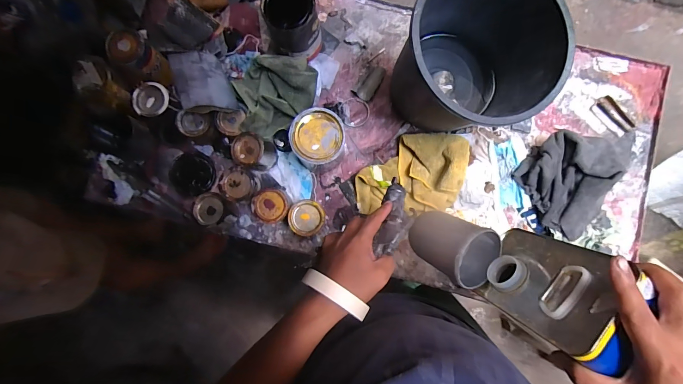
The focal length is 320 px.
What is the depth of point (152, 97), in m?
0.649
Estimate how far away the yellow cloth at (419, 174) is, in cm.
67.7
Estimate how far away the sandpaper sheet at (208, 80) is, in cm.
63.4
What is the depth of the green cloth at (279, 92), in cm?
68.7
